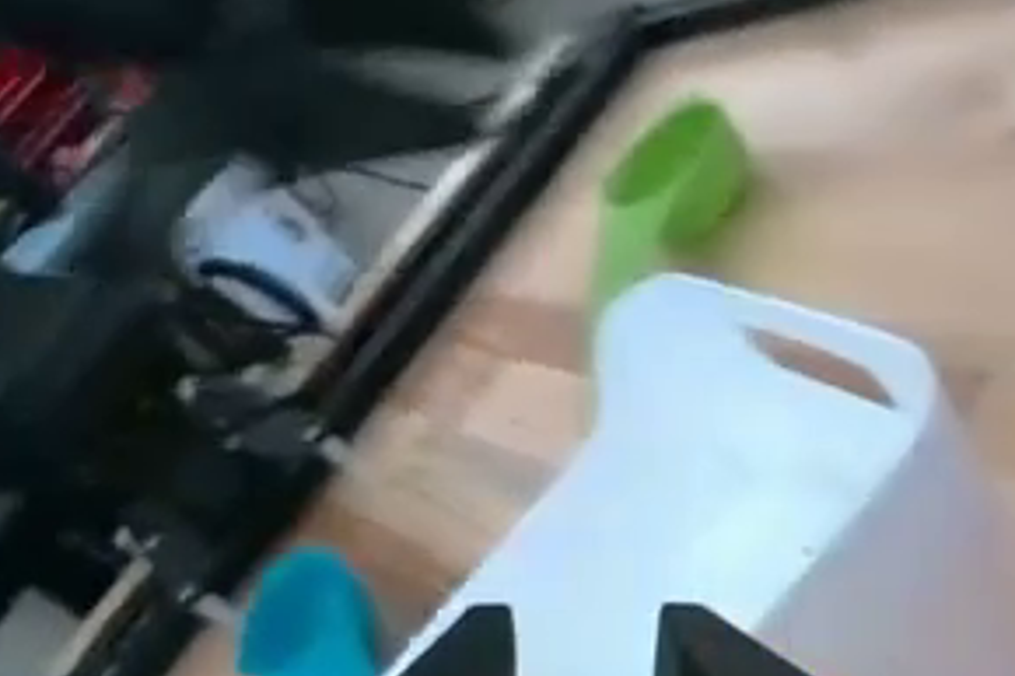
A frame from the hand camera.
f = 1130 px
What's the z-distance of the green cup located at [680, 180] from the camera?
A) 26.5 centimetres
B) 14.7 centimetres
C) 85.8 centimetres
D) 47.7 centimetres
D
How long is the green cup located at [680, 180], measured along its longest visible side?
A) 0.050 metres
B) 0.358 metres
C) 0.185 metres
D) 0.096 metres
D
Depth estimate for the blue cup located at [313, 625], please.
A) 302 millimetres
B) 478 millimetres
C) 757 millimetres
B
